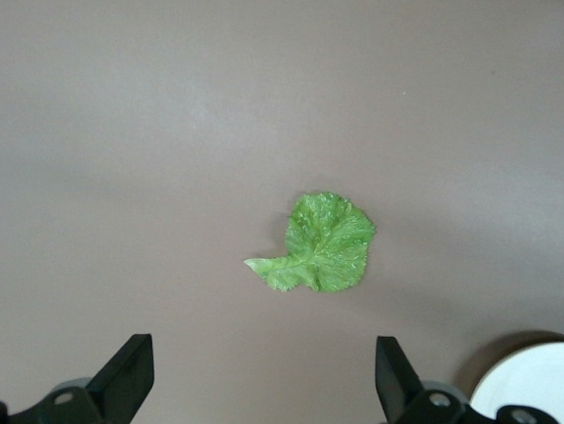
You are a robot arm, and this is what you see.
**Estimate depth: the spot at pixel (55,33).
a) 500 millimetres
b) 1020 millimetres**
a

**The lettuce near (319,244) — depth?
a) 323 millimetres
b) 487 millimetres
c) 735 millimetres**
b

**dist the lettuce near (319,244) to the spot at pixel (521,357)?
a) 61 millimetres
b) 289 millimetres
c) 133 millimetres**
b

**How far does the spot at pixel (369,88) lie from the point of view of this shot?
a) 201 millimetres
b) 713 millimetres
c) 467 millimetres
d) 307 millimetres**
c

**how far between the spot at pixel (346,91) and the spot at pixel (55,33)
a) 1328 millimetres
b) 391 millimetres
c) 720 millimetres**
b

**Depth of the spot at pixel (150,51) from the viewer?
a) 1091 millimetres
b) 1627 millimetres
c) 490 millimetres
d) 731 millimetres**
c

